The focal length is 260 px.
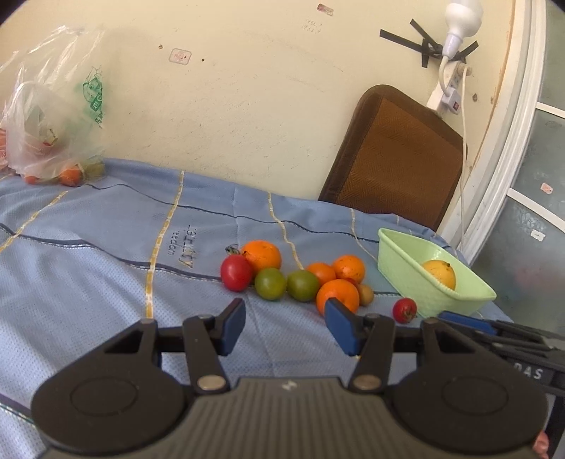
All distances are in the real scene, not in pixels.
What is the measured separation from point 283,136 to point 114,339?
422 mm

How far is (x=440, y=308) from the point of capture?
0.262m

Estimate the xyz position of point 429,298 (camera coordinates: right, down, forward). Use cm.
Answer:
(16.3, 6.4, 26.9)

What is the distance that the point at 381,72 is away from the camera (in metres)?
0.404

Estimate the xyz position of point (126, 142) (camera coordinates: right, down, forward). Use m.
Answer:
(-0.268, -0.166, 0.353)

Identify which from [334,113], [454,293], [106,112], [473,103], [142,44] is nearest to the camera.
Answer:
[454,293]

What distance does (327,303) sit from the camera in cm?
13.5

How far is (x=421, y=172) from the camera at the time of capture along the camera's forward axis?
1.713 ft

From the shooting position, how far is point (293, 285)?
0.754 ft

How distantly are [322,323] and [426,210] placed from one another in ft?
1.683

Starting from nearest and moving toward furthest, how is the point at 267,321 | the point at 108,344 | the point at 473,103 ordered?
the point at 108,344 → the point at 267,321 → the point at 473,103

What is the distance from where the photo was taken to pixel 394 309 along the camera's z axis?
25.8 cm

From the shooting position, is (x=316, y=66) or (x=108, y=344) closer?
(x=108, y=344)

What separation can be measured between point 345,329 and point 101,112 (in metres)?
0.453

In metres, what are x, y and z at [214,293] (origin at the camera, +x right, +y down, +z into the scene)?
(-0.060, 0.041, 0.205)

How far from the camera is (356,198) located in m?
0.510

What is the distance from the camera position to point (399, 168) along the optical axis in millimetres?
503

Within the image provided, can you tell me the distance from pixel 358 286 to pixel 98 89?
1.519 ft

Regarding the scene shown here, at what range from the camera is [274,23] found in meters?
0.318

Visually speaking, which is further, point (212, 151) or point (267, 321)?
point (212, 151)

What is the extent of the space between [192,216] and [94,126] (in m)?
0.227

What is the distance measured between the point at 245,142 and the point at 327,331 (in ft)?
1.105

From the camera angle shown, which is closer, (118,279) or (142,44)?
(118,279)
